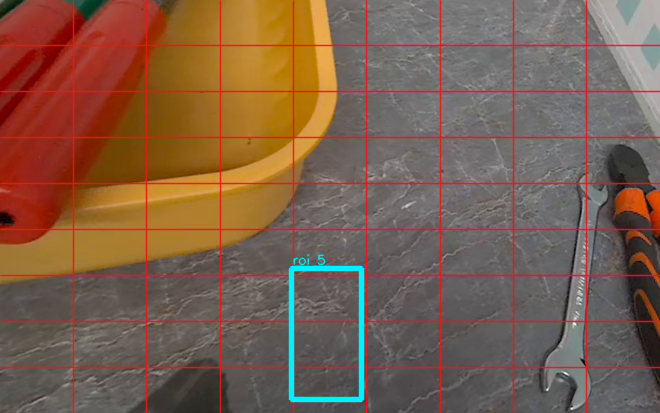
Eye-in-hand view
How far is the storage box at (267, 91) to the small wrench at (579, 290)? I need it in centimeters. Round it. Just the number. 20
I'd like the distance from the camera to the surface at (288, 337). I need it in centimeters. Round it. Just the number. 27
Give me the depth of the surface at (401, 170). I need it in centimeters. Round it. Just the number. 32
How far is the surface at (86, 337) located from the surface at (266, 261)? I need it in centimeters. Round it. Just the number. 7
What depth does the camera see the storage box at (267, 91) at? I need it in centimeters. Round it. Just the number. 34
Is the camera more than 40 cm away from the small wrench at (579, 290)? no
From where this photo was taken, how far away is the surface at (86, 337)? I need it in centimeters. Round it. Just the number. 27
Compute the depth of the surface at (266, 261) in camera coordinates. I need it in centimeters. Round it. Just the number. 29
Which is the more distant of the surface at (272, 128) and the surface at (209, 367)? surface at (272, 128)
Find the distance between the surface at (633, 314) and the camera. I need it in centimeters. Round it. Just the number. 29
